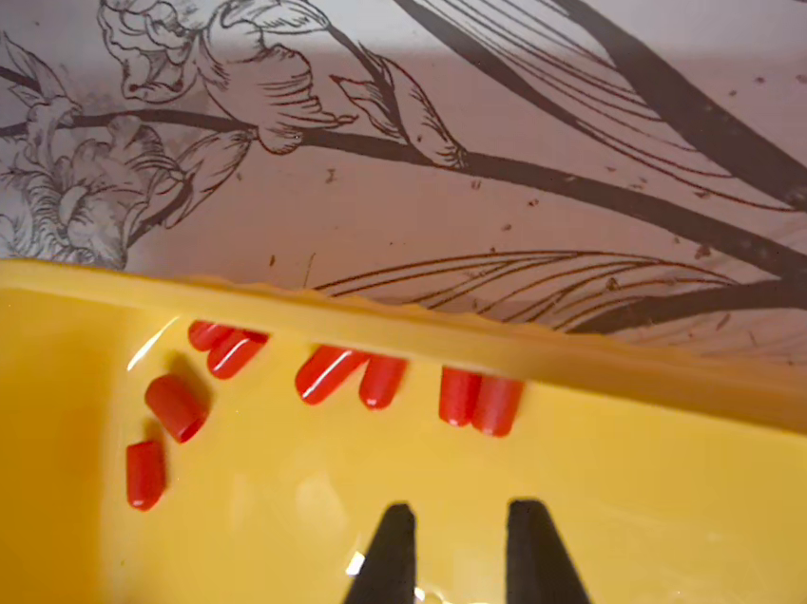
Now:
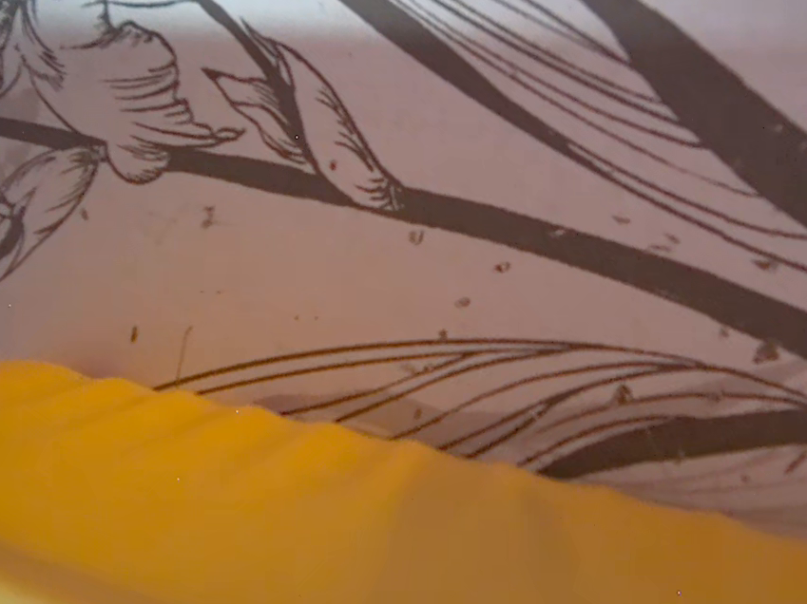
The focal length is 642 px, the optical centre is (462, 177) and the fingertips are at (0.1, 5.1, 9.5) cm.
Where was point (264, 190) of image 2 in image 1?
[371, 156]
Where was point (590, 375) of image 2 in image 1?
[591, 272]
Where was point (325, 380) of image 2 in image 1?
[411, 285]
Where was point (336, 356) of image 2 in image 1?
[419, 268]
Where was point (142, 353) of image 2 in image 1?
[277, 274]
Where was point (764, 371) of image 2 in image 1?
[702, 264]
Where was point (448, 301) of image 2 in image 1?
[496, 227]
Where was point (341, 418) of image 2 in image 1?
[426, 308]
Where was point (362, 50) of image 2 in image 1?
[442, 62]
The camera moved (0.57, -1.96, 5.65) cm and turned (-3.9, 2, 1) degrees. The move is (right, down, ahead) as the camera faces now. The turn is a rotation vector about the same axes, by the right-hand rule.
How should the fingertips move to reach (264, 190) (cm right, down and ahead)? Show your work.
Same point in image 1: (371, 156)
Lens distortion: small
Without the rotation = (371, 156) rotated by (3.9, -2, -1) degrees = (347, 114)
Parallax in x = 347 − 264 = 83 px
Pixels from centre = 347 − 462 = -115 px
Depth = (focal length × move right − pixels from centre × move ahead) ÷ parallax = (642 × 0.57 − (-115) × 5.65) ÷ 83 = (365.94 − (-649.75)) ÷ 83 = 1015.69 ÷ 83 = 12.2 cm
Right of the camera = (x − centre x) × depth ÷ focal length = (264 − 462) × 12.2 ÷ 642 = -3.8 cm
Down from the camera = (y − centre y) × depth ÷ focal length = (190 − 177) × 12.2 ÷ 642 = 0.2 cm
Offset = (right, down, depth) − fingertips = (-3.8, 0.2, 12.2) − (0.1, 5.1, 9.5) = (-3.9, -4.9, 2.7) cm
Would the fingertips close on that exact spot? no
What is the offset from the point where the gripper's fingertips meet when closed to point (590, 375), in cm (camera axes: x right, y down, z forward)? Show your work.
Same point in image 1: (591, 272)
Lens distortion: small
Without the rotation = (591, 272) rotated by (3.9, -2, -1) degrees = (568, 225)
Parallax in y = 225 − 375 = -150 px
Pixels from centre = 225 − 177 = 48 px
Depth = (focal length × move down − pixels from centre × move ahead) ÷ parallax = (642 × (-1.96) − 48 × 5.65) ÷ (-150) = (-1258.32 − 271.2) ÷ (-150) = -1529.52 ÷ (-150) = 10.2 cm
Right of the camera ≈ 2.0 cm
Down from the camera ≈ 2.9 cm
Offset = (right, down, depth) − fingertips = (2.0, 2.9, 10.2) − (0.1, 5.1, 9.5) = (1.9, -2.2, 0.7) cm
Would the fingertips close on that exact spot? no
